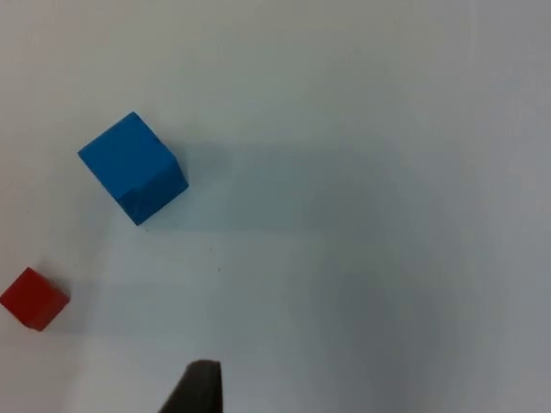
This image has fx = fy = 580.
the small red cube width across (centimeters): 3.6
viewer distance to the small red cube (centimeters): 38.7
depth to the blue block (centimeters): 38.8
